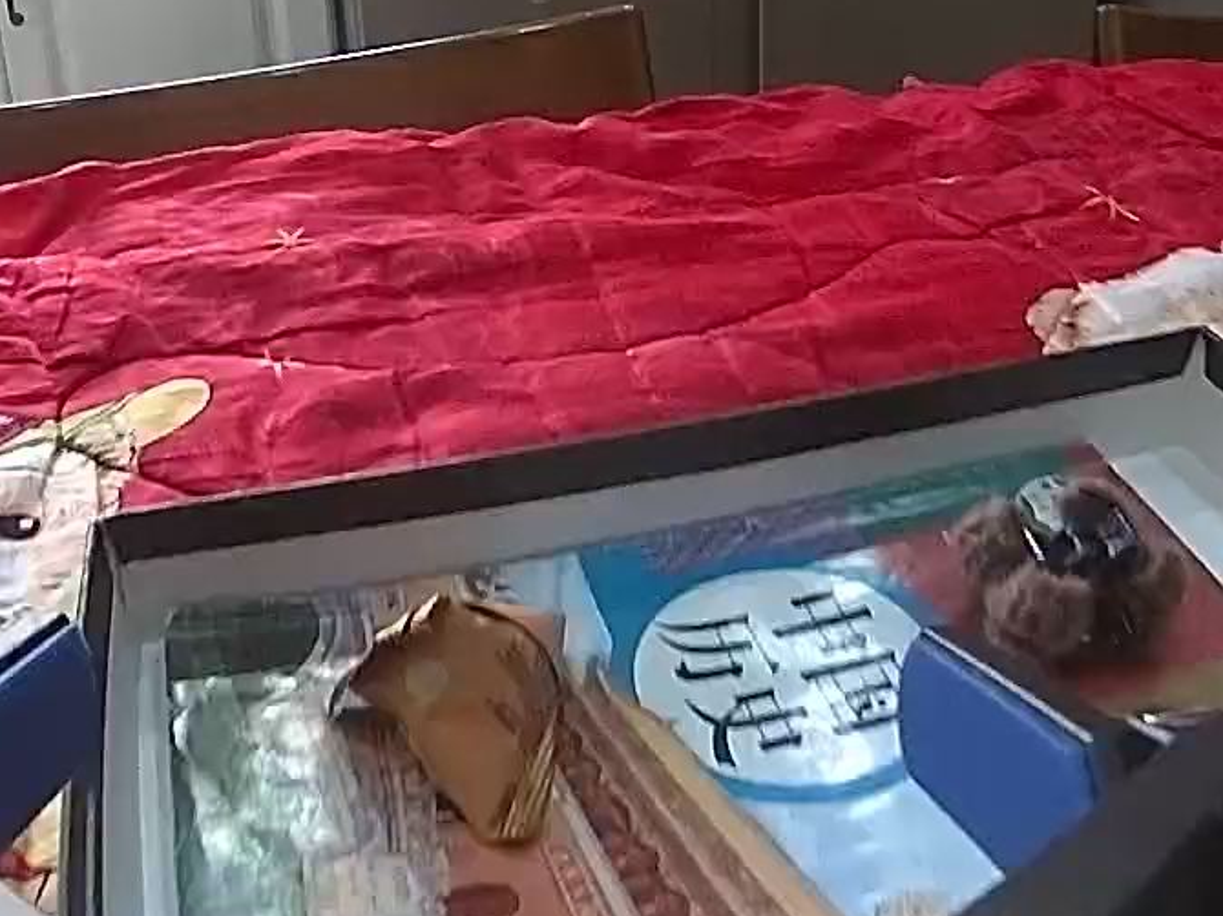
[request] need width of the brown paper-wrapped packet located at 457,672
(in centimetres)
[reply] Approx. 3.7 centimetres
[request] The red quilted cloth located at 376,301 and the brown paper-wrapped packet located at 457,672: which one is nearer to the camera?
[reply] The brown paper-wrapped packet
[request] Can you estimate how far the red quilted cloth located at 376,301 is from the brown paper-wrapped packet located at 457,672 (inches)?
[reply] Approx. 9.8 inches
